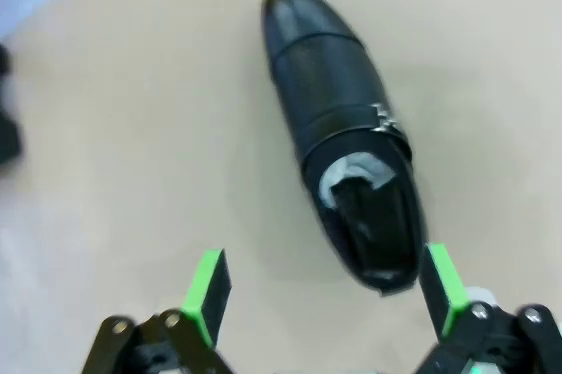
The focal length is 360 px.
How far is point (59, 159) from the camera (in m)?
0.36
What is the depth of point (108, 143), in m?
0.35
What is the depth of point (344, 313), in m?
0.33
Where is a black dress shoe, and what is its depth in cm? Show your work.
Position in the image: (352, 146)
Opposite edges: (296, 150), (395, 120)
Size in the image = √((395 − 296)² + (150 − 120)²) = 103 px
Physical size ≈ 7.1 cm
Distance from the camera = focal length × physical size ÷ size in the image = 360 × 7.1 ÷ 103 = 24.8 cm
